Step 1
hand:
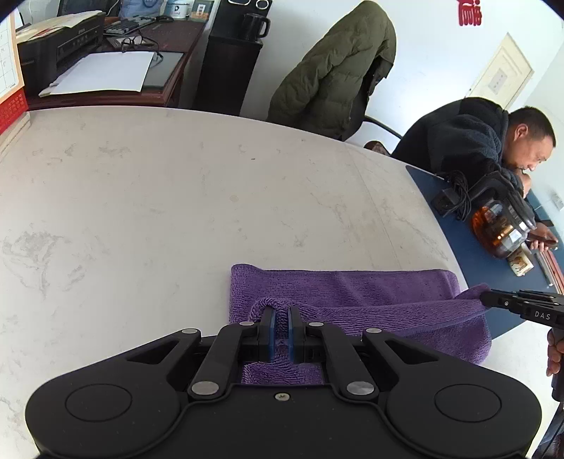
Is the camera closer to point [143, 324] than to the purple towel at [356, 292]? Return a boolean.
true
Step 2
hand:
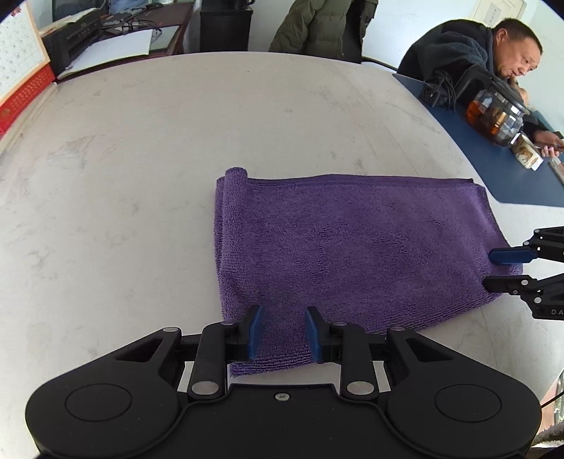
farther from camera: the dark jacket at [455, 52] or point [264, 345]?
dark jacket at [455, 52]
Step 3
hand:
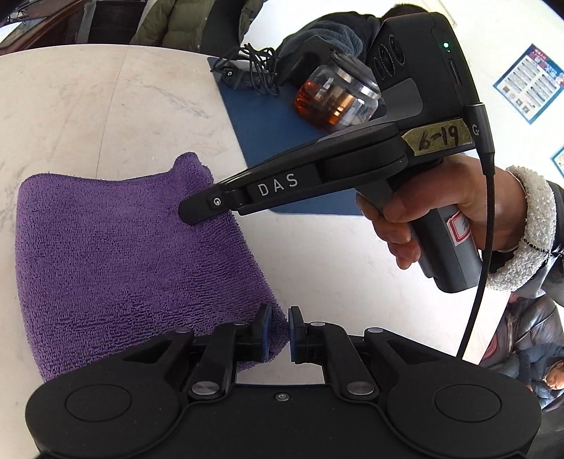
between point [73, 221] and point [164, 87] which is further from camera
point [164, 87]
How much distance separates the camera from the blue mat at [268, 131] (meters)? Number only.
0.336
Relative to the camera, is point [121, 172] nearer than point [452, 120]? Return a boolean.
false
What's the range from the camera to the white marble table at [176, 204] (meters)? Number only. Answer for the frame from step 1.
0.256
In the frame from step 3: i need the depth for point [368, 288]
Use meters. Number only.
0.271
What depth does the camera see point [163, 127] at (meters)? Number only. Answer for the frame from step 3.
0.245
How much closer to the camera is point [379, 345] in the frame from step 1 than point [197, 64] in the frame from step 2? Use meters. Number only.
0.282
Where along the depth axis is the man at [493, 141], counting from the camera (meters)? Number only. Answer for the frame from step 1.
0.529
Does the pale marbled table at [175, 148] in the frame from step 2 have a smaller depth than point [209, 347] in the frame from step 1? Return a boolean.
false
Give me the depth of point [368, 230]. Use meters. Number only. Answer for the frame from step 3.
0.330
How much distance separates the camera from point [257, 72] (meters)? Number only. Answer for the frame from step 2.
0.365
